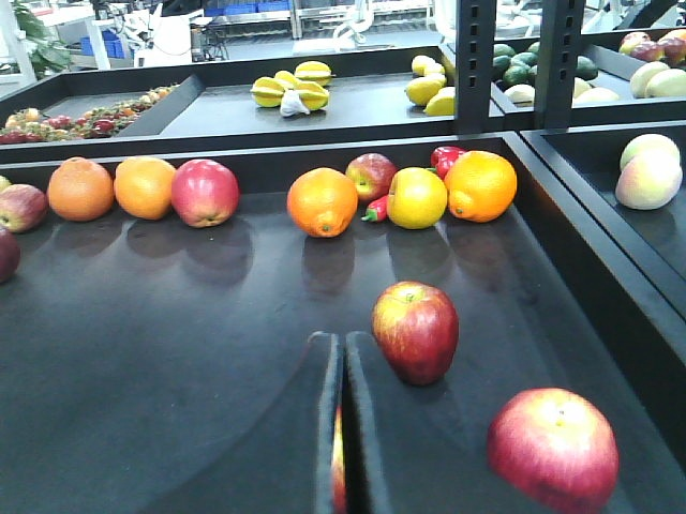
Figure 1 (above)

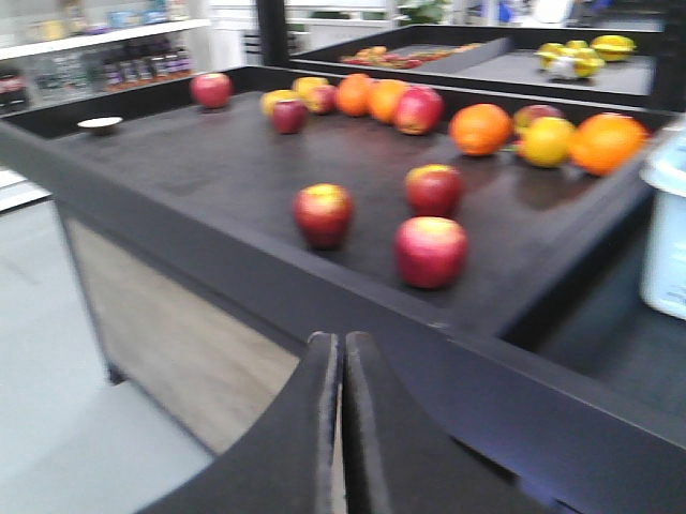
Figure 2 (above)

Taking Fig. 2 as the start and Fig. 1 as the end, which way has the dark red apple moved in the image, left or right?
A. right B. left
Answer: B
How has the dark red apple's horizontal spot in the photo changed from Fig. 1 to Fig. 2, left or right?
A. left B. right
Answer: B
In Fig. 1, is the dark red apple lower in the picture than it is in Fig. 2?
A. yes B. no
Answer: A
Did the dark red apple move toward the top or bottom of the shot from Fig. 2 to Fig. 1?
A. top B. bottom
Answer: B
